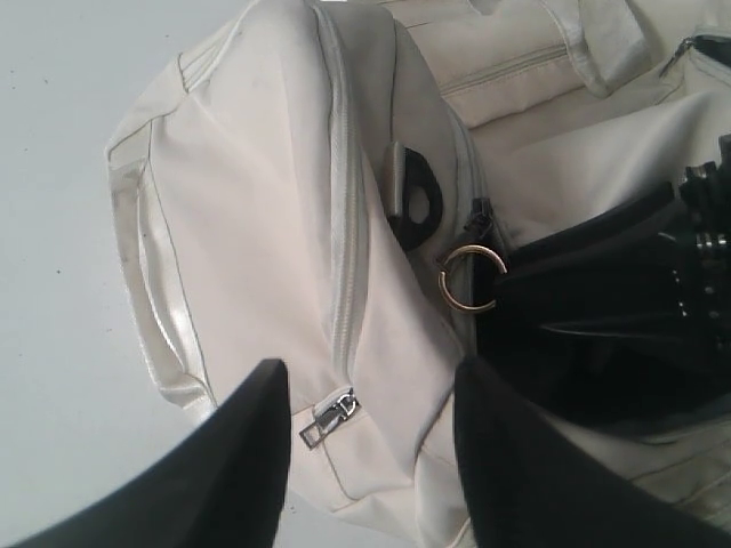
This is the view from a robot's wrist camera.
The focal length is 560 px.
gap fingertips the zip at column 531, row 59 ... 38.3 centimeters
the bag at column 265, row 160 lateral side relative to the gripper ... left
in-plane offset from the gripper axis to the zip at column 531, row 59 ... right: 12.7 centimeters, then up: 5.4 centimeters
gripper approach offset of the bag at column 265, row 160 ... 18.8 centimeters
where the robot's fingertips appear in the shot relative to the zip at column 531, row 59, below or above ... below
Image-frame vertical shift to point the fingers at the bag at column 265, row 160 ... up
